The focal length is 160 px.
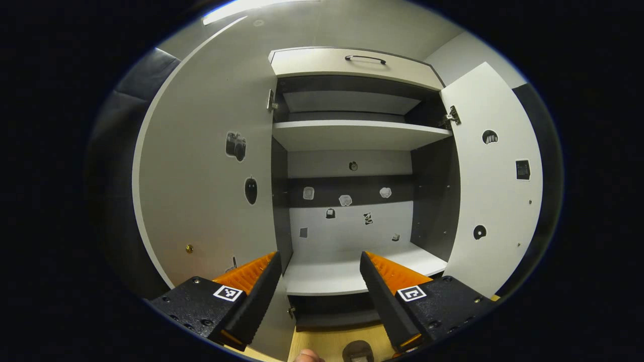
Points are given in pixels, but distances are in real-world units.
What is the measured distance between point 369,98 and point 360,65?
0.162 metres

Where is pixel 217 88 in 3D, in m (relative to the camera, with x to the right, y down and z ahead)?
(-0.106, -0.111, 0.109)

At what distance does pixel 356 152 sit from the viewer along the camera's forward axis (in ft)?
1.880

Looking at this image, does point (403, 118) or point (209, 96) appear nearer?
point (209, 96)

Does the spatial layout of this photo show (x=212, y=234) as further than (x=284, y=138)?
No

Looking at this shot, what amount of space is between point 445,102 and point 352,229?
1.943 ft

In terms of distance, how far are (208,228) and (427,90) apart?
596 millimetres

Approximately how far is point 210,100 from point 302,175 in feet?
1.552

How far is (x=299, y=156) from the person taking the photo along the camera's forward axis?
570 mm

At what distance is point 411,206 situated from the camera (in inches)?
22.88

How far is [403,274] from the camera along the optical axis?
90mm

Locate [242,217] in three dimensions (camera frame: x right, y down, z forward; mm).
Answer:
(-97, 46, 176)

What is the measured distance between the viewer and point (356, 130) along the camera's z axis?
1.183ft

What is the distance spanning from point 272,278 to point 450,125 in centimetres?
52.6

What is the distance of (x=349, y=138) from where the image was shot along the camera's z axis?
1.400 ft

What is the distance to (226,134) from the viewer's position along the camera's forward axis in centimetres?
14.4

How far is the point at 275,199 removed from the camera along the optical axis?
39.3 cm

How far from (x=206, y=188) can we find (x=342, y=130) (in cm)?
32.4

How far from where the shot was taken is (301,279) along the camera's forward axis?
0.366 metres

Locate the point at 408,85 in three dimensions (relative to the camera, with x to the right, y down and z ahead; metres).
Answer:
(0.246, -0.323, 0.325)

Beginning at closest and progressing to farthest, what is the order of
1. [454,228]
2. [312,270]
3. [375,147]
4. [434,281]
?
[434,281] → [454,228] → [312,270] → [375,147]

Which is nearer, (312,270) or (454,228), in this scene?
(454,228)

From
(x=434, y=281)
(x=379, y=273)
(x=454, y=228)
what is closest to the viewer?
(x=434, y=281)
